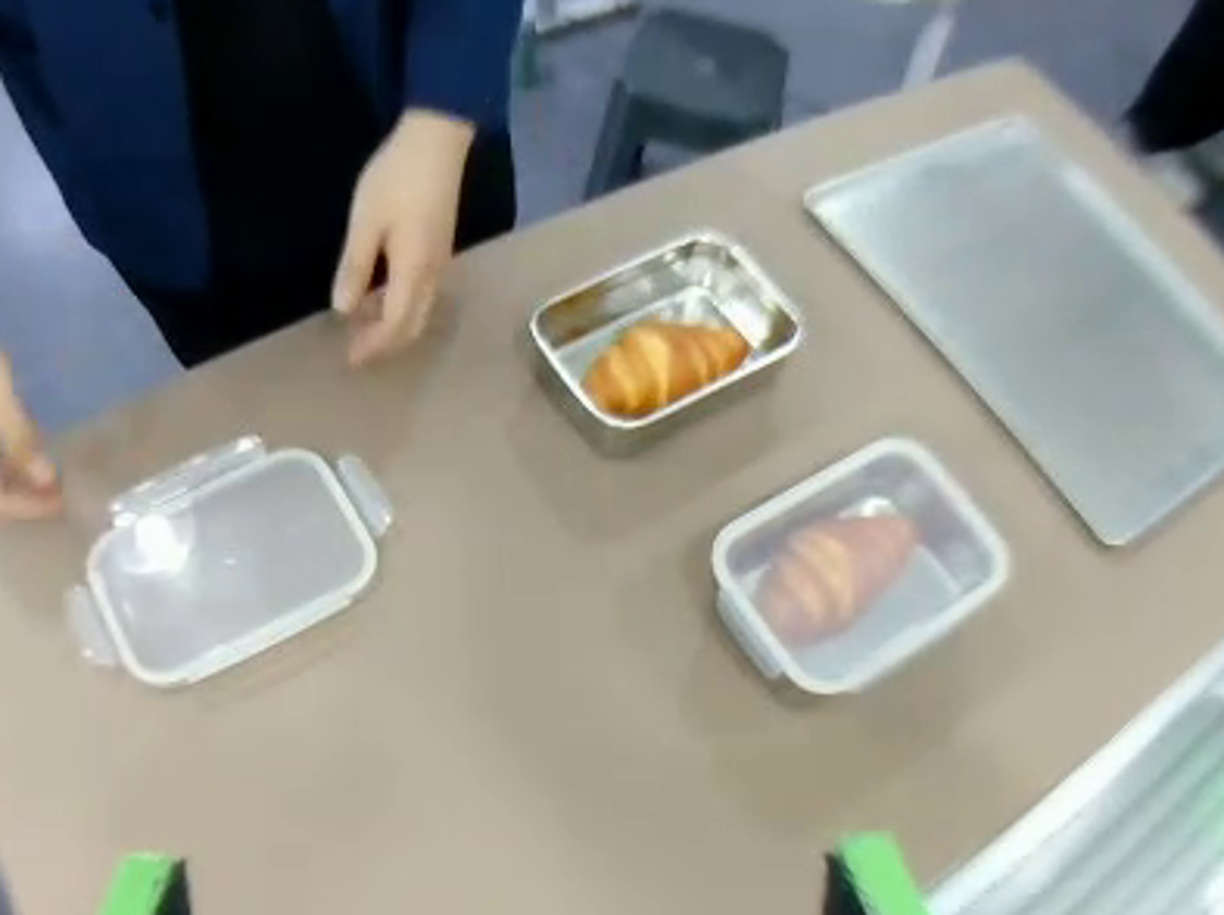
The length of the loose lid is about 23.3cm.
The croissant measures 6.1cm across.
